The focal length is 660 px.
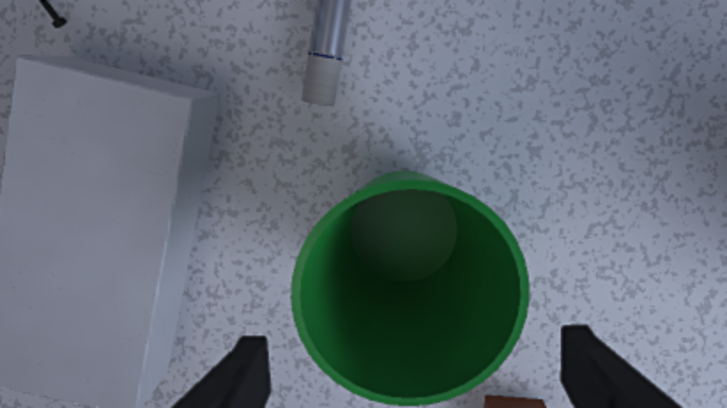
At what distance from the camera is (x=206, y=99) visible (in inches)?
10.68

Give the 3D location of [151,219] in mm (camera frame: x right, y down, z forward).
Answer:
(-82, 6, 263)

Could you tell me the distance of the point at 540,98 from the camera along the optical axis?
289 millimetres

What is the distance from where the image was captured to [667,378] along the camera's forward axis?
0.314 metres

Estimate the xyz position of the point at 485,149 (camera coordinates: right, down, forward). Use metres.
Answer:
(0.055, -0.025, 0.294)

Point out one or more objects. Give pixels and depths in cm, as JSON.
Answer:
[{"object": "bolt", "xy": [45, 2], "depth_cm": 28.5}, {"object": "battery", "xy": [328, 41], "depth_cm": 27.4}, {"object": "cup", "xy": [409, 292], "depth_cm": 29.4}]

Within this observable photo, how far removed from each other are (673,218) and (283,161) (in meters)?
0.180

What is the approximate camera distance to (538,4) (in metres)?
0.281

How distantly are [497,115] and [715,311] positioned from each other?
0.469 ft

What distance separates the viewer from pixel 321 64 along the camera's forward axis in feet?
0.904

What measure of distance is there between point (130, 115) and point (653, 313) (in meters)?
0.247

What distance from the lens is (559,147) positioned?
0.961 feet

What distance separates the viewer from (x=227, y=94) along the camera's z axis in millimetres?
294

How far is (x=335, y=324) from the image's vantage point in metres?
0.241
